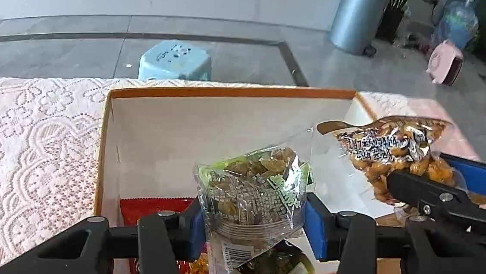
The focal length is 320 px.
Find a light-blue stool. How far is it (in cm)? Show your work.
Pixel: (174, 60)
Edges: (139, 60), (211, 60)
Apparent span = 211 - 139 = 72 px
Actual span ≈ 24.6 cm
Distance from the camera = focal length · actual span / apparent span = 320 · 24.6 / 72 = 109.3 cm
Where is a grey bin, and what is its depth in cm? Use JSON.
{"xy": [359, 14], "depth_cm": 156.5}
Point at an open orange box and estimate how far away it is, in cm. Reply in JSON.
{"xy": [215, 92], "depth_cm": 34.4}
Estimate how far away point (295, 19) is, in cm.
174.9
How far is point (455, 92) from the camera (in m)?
1.704
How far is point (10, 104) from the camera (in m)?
0.401
